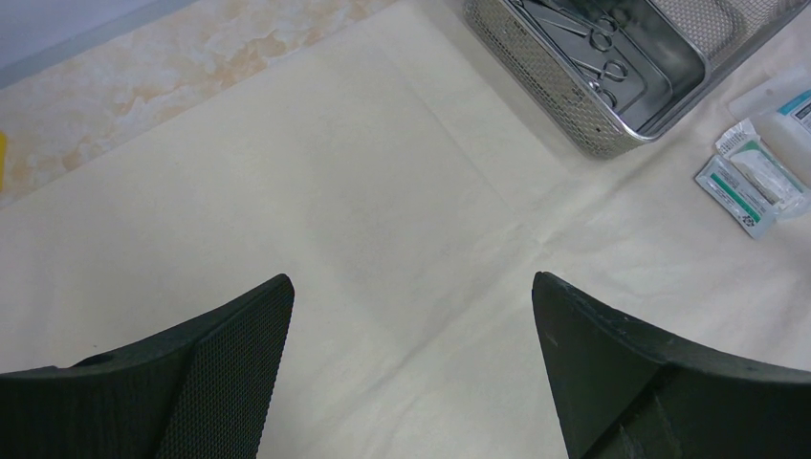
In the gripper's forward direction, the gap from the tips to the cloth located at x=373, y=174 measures 20.9cm.
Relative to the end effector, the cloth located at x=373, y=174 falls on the left.
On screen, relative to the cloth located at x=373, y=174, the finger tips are lower.
